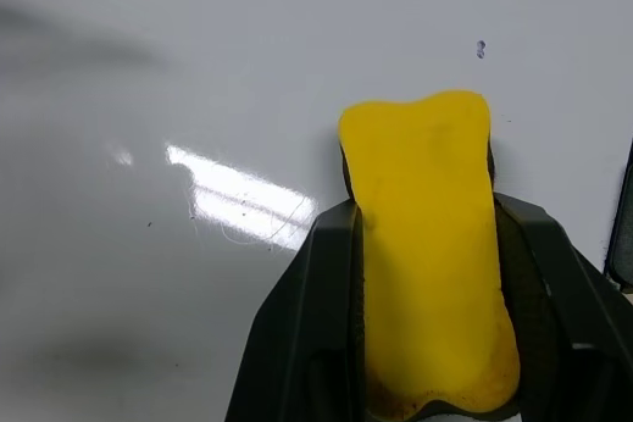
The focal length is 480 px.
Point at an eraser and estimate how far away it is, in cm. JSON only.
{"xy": [427, 256], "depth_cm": 9.2}
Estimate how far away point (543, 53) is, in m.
0.140
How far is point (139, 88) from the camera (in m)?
0.139
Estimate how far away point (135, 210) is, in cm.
12.7
